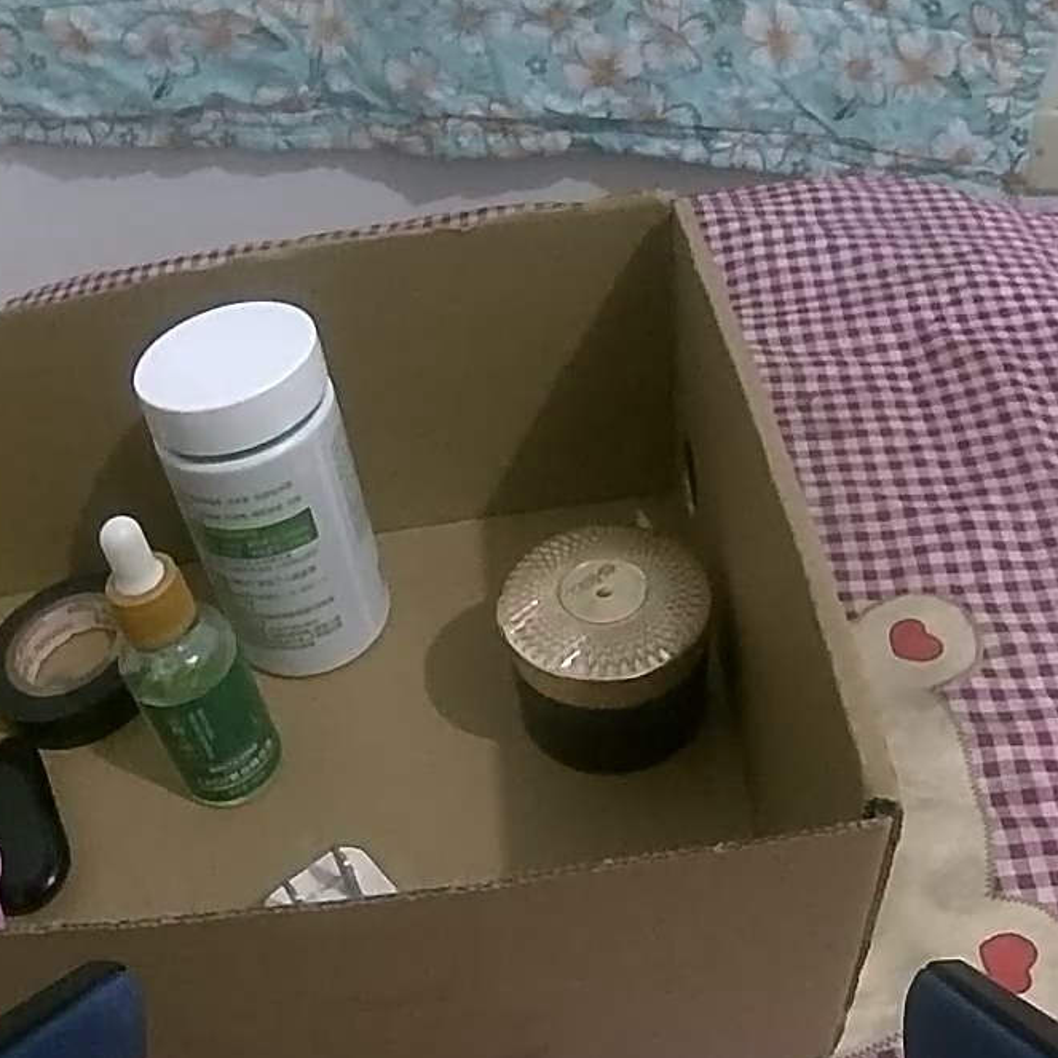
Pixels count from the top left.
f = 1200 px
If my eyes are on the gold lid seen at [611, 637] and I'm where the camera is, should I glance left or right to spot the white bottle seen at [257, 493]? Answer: left
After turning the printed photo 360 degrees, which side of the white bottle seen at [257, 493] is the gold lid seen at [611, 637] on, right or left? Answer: right
